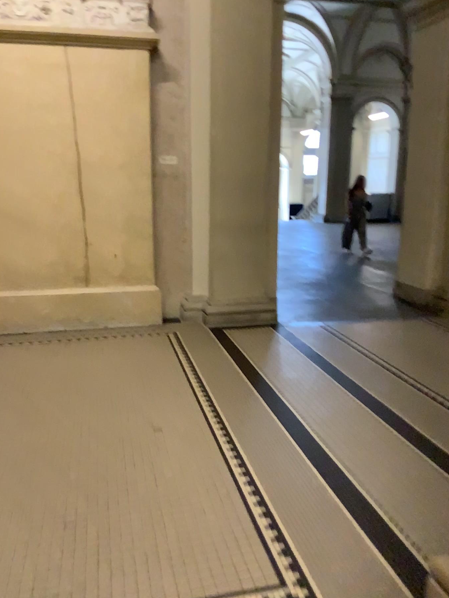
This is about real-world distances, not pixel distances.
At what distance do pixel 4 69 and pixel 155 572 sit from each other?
419cm

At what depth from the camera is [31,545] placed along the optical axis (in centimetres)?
205

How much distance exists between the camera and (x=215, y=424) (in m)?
3.06

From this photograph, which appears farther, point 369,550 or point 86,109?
point 86,109

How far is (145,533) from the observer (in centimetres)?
212

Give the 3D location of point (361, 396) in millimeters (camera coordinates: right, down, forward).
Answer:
(907, 647, 3473)

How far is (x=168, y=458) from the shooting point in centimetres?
268

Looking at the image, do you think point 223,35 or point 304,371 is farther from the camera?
point 223,35

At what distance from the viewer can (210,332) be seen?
4.88m

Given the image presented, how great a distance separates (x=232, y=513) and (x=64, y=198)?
345 centimetres

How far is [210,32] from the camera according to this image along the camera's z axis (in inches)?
183

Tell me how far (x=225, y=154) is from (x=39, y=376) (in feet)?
8.51

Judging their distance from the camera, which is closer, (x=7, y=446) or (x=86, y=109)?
(x=7, y=446)

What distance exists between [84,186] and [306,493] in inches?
137

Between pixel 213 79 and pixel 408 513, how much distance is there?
393 cm

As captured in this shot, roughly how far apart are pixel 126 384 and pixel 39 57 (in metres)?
2.93

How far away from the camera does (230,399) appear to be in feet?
11.2

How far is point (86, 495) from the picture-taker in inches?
93.1

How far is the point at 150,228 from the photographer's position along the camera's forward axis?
16.3 ft

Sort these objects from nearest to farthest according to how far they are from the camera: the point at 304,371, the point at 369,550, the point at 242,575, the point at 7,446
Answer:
the point at 242,575 → the point at 369,550 → the point at 7,446 → the point at 304,371

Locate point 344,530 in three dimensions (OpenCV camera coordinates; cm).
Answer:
(49, 94, 215)

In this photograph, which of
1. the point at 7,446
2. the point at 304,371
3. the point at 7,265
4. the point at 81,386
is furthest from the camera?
the point at 7,265

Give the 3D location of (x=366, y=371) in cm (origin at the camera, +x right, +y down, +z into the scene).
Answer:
(106, 55, 393)
